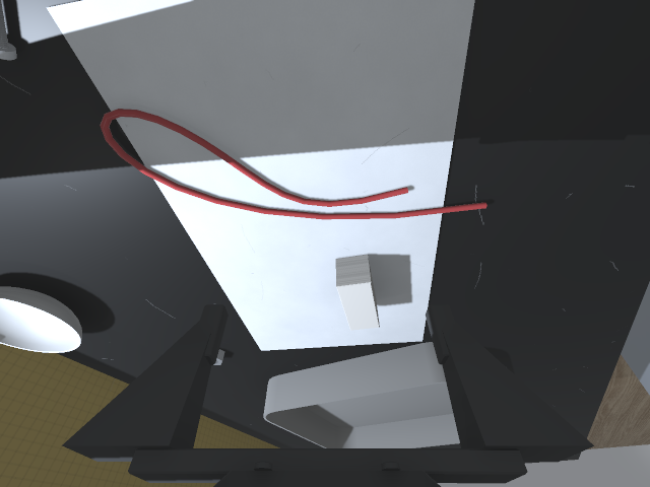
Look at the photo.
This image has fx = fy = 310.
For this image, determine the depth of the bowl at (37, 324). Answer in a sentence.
The camera is separated from the bowl at (37, 324) by 0.373 m.
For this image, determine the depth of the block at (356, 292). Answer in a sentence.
The camera is separated from the block at (356, 292) by 0.273 m.
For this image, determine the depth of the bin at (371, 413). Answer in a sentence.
The camera is separated from the bin at (371, 413) by 0.606 m.
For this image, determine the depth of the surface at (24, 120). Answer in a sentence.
The camera is separated from the surface at (24, 120) by 0.203 m.
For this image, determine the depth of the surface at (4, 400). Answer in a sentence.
The camera is separated from the surface at (4, 400) by 0.408 m.
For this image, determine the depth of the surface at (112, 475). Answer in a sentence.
The camera is separated from the surface at (112, 475) by 0.493 m.
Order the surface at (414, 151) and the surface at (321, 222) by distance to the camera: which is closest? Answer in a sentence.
Between the surface at (414, 151) and the surface at (321, 222), the lens is nearest to the surface at (414, 151).
